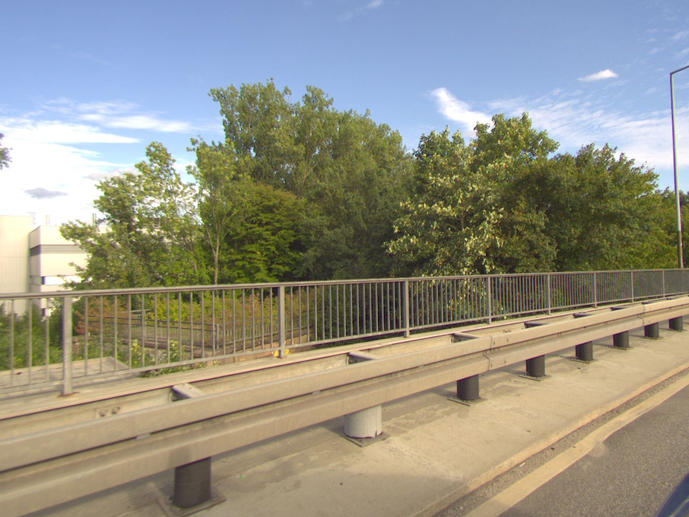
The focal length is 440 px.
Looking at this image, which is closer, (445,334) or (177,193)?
(445,334)

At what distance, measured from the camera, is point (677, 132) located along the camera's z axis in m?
16.8

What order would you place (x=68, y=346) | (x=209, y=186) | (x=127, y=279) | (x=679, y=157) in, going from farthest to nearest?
(x=209, y=186) > (x=127, y=279) > (x=68, y=346) > (x=679, y=157)

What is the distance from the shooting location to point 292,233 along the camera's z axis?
126ft

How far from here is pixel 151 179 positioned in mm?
33964

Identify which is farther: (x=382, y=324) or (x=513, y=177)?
(x=382, y=324)

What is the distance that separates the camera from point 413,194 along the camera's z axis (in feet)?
77.7

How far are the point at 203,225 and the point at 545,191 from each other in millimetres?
24875

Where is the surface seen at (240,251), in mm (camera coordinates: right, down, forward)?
(-8929, -615, 37742)

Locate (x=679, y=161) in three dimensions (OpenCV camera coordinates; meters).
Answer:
(12.94, -3.59, 16.76)

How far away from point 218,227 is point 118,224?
7.04m

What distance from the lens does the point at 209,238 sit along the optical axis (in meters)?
34.9

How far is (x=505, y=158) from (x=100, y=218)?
93.2ft

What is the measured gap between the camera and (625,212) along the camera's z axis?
58.3 feet

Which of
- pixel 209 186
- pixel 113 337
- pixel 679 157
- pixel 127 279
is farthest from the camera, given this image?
pixel 209 186

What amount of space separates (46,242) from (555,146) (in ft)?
282

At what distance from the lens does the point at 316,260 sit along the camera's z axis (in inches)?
1556

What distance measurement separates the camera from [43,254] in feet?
261

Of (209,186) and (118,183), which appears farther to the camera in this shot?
(209,186)

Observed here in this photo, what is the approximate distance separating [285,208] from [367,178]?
24.5 ft

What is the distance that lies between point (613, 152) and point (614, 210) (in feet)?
15.5

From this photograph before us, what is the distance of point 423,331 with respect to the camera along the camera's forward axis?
2194 centimetres

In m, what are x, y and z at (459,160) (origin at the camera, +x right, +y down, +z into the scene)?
(5.31, -4.33, 20.17)
